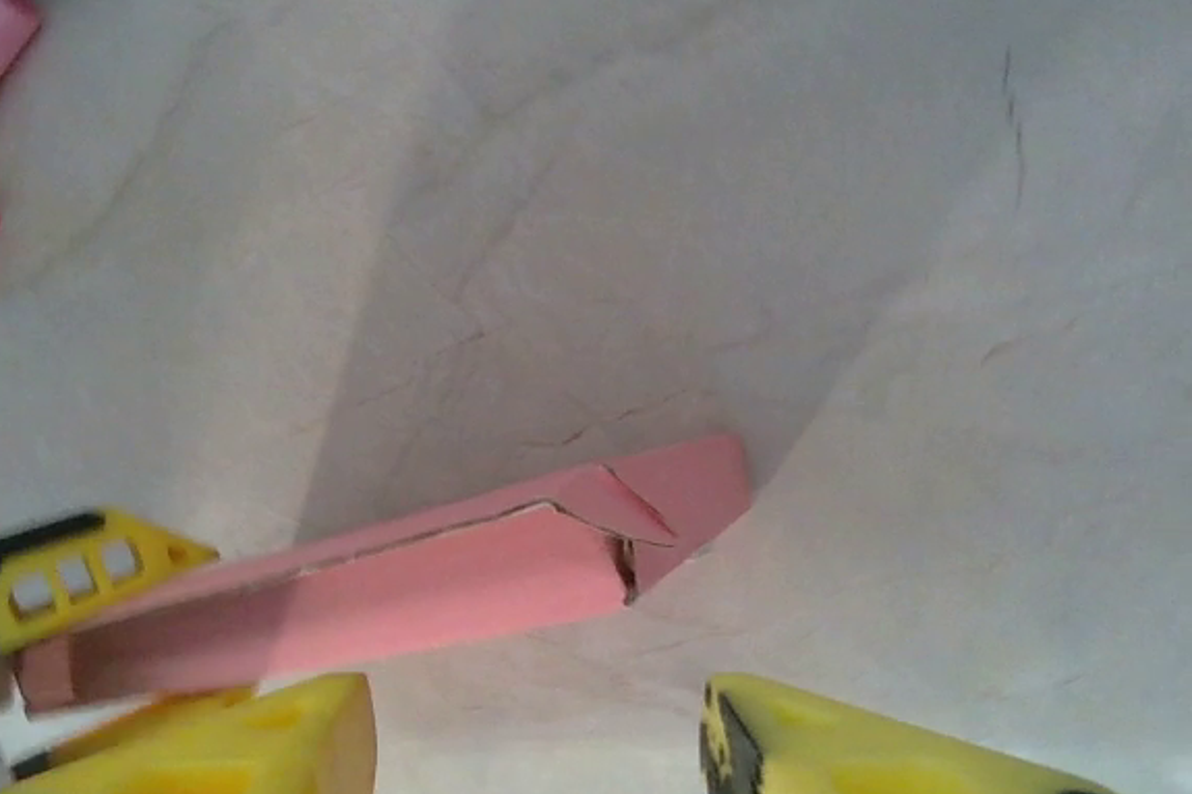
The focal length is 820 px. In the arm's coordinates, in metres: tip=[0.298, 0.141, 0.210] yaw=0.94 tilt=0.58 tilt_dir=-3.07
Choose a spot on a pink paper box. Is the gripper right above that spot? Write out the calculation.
Pink paper box: pixel (554, 550)
Spot straight below the gripper: (758, 497)
Offset right in the picture ≈ -0.022 m
Offset up in the picture ≈ 0.006 m, after correcting for the viewing angle (in raw pixels, the point is below the landing spot)
Picture right, in the arm's axes = (cos(yaw), sin(yaw)) = (cos(0.94), sin(0.94)) = (0.590, 0.808)
Picture up, in the arm's axes = (-sin(yaw), cos(yaw)) = (-0.808, 0.590)
Move = offset right × picture right + offset up × picture up = -0.022 × (0.590, 0.808) + 0.006 × (-0.808, 0.590) = (-0.018, -0.014) m
Target = tip + move = (0.298, 0.141) + (-0.018, -0.014) = (0.280, 0.127) m
Distance to move = √((-0.018)² + (-0.014)²) = 0.023 m
Lined up (within 0.02 m)? 0.023 ≥ 0.02, so no
